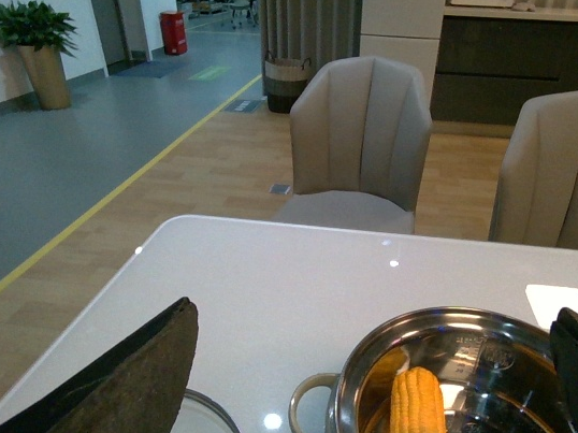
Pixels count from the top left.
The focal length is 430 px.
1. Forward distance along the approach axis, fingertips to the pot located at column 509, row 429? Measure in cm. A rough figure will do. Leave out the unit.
18
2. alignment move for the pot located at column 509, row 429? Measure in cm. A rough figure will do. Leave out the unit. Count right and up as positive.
(+16, -30)
